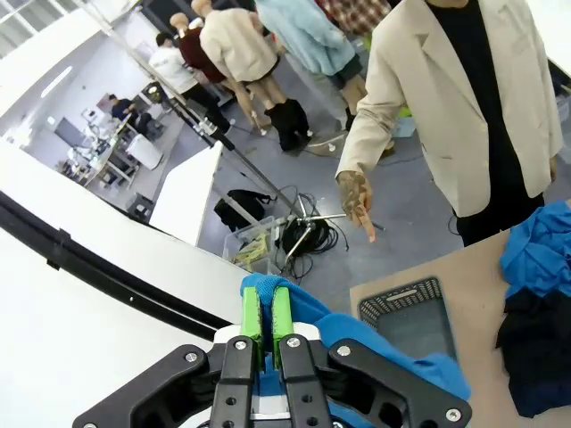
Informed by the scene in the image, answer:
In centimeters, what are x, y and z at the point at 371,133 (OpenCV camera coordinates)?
(22.5, -21.6, 80.4)

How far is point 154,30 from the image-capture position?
5.334m

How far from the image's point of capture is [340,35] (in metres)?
1.537

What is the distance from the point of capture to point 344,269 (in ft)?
6.785

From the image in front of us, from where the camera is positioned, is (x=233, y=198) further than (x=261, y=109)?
No

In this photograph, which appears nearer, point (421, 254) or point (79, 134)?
point (421, 254)

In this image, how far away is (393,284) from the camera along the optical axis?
901 millimetres

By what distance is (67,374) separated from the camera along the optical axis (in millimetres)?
602

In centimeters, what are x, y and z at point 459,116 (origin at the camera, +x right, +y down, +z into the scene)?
(43.9, -25.2, 70.7)

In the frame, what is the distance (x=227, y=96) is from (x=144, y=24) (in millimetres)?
2704

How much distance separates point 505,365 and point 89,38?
691.2cm

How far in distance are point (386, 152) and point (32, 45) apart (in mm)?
5153

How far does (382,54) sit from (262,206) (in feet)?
7.394

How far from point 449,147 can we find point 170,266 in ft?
3.688

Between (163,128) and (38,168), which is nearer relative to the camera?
(38,168)

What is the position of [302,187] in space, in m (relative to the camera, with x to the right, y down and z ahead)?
(0.146, -0.249, 2.780)

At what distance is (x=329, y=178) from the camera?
2.630 meters

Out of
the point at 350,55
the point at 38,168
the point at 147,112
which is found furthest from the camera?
the point at 147,112

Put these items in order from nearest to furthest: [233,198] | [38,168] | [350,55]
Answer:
[38,168] < [350,55] < [233,198]

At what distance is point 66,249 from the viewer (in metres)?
0.386

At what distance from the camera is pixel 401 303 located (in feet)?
2.686

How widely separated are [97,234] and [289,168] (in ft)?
7.099

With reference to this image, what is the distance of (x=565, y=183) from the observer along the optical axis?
1.431 meters
